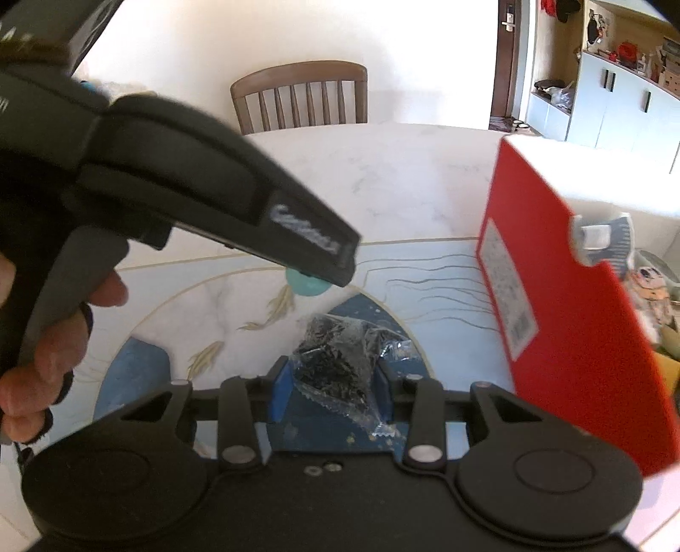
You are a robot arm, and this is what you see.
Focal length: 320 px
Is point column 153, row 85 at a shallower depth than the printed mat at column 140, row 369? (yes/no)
no
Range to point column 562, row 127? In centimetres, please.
It's about 176.8 centimetres away.
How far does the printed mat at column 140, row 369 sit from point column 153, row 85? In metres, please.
Around 1.210 metres.
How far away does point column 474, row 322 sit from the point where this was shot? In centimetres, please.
The camera is 21.4 centimetres from point column 474, row 322.
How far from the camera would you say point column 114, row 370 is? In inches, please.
Estimated at 8.1 inches.
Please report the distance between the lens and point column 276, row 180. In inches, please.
Approximately 3.0 inches.
